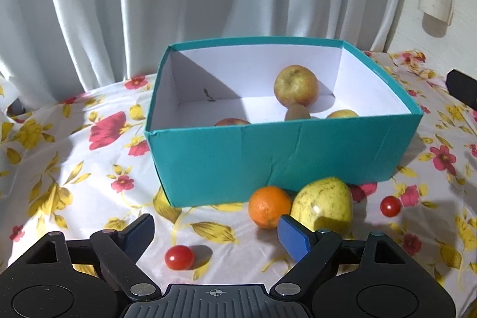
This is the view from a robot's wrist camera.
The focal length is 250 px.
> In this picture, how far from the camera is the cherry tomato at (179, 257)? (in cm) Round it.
21 centimetres
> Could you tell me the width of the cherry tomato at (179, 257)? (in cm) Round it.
3 centimetres
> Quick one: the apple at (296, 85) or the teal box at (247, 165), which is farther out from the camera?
The apple
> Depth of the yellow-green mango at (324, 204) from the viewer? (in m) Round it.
0.19 metres
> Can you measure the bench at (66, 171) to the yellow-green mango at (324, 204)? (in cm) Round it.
33 centimetres
